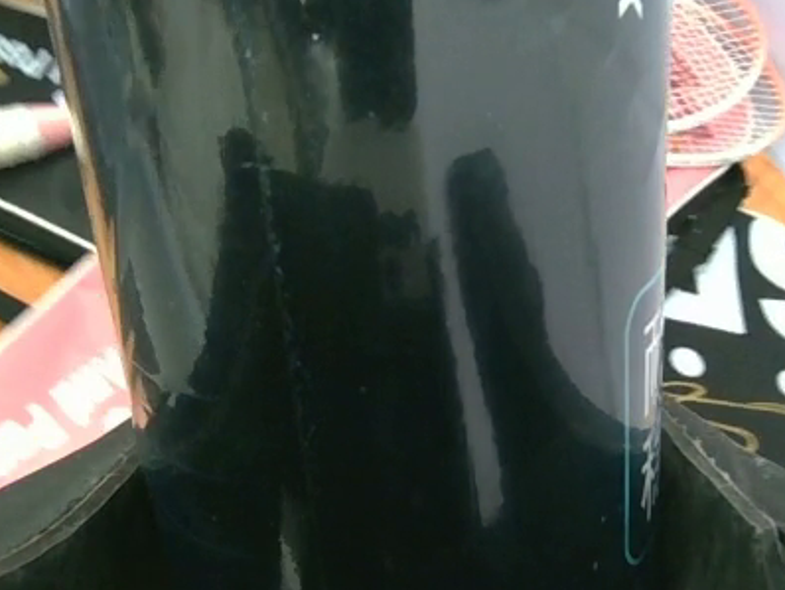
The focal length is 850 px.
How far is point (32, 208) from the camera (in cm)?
41.0
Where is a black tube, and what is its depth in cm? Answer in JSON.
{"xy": [361, 8], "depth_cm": 6.6}
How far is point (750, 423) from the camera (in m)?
0.475
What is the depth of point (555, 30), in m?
0.071
